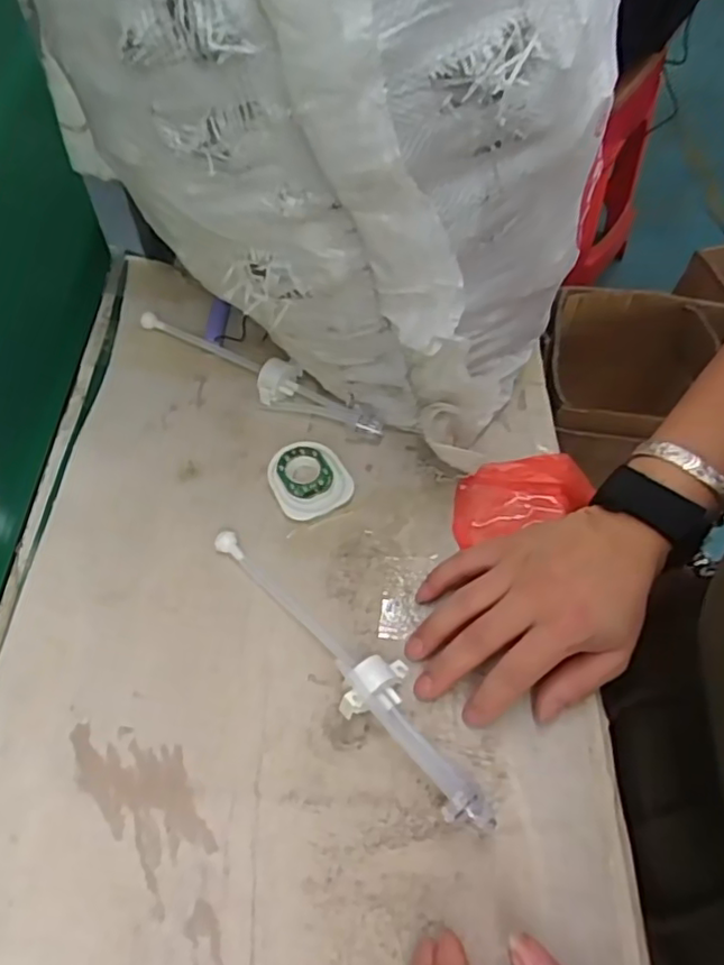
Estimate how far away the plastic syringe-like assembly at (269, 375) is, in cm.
48.7
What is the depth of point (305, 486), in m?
0.442
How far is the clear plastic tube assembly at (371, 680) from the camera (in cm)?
36.9
